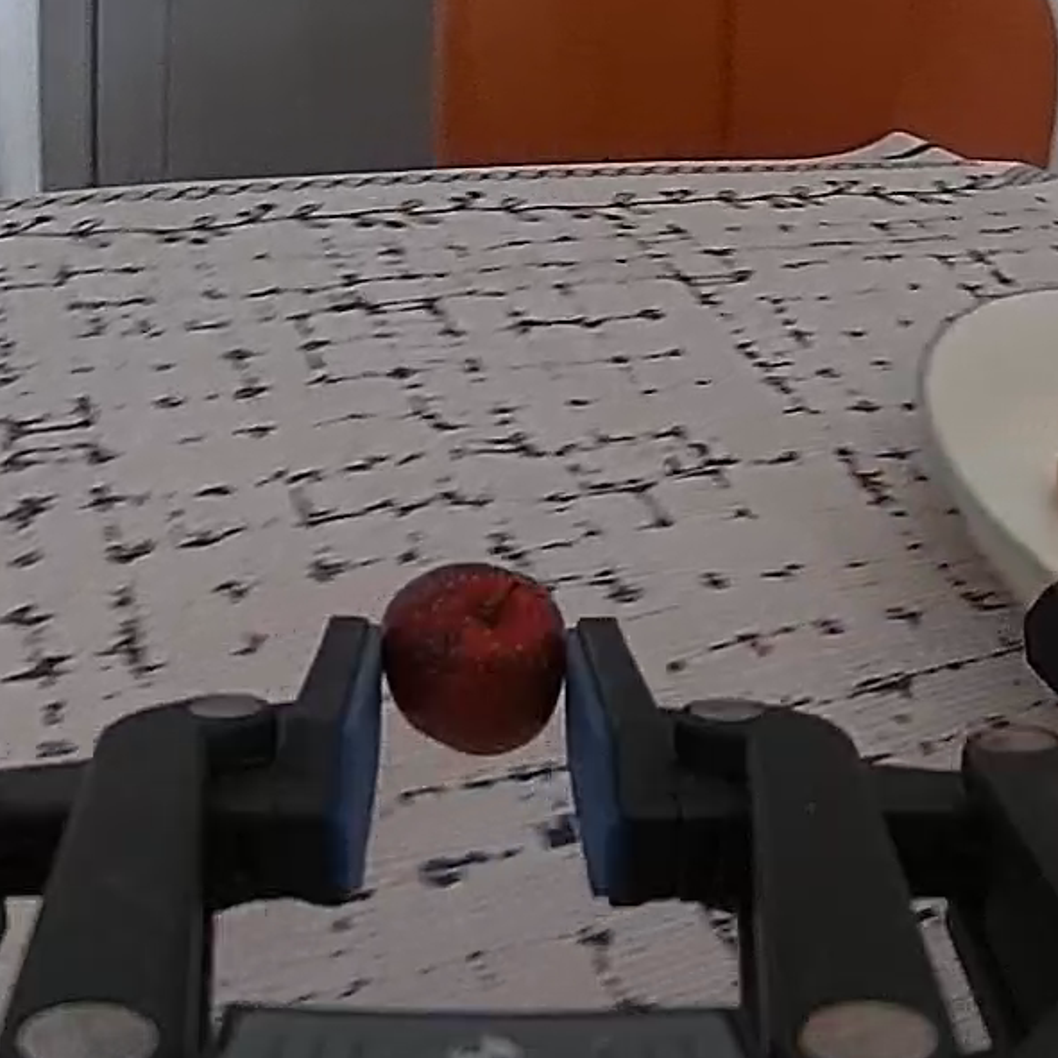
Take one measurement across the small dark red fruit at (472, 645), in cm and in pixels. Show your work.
Real size ≈ 2.1 cm
Edges: (472, 564), (472, 754)
Apparent size = 754 - 564 = 190 px
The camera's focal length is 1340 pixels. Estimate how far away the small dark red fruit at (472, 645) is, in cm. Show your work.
Distance = focal length * real size / apparent size = 1340 * 2.1 / 190 = 14.8 cm
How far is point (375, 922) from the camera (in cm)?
21.7
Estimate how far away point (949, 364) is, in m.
0.347
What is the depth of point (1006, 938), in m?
0.079
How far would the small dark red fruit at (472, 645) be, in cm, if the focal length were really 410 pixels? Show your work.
Distance = focal length * real size / apparent size = 410 * 2.1 / 190 = 4.5 cm
